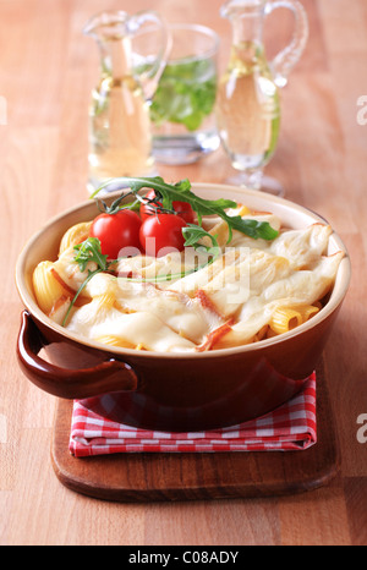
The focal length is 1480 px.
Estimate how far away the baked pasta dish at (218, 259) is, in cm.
88.3
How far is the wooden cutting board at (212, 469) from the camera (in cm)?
85.3
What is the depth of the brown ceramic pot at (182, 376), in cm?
83.5
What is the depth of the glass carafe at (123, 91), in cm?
109.9
